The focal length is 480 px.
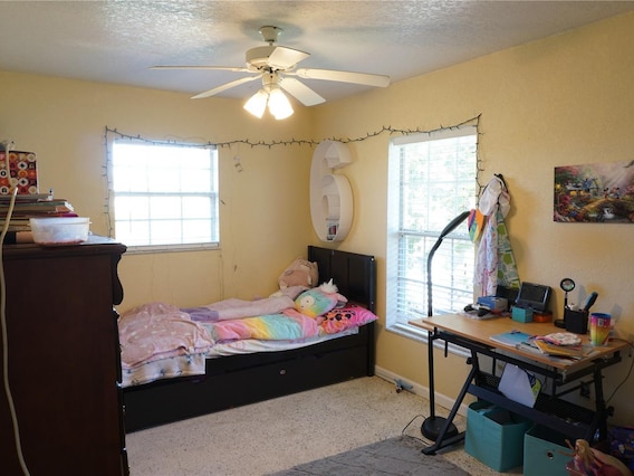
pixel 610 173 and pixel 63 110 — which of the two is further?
pixel 63 110

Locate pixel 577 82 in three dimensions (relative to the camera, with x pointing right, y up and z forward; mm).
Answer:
(1453, 868, 2615)

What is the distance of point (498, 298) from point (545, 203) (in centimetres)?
65

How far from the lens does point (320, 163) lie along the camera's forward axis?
463 centimetres

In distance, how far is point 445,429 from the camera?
9.47 ft

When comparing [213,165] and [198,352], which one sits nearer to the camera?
[198,352]

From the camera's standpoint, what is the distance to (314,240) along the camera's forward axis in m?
4.96

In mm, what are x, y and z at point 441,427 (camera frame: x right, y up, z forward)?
(814, -1235, 3090)

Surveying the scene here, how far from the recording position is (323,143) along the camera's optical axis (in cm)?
452

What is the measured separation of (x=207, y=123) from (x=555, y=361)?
135 inches

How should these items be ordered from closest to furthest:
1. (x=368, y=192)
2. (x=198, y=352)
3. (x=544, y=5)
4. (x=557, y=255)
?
(x=544, y=5) → (x=557, y=255) → (x=198, y=352) → (x=368, y=192)

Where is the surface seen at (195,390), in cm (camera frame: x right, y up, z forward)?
(-85, -107, 338)

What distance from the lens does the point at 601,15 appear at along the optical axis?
2.41 meters

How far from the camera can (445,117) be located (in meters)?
3.42

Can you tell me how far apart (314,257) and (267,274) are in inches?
19.6

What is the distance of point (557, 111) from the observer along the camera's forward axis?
8.93 ft

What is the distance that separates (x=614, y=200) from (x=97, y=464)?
2582 millimetres

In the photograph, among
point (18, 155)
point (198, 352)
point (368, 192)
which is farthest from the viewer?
point (368, 192)

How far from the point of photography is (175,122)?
13.9 ft

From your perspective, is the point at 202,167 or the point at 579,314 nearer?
the point at 579,314

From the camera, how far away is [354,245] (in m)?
4.35

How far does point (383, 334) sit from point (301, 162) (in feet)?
6.31

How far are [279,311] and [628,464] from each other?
8.66 ft
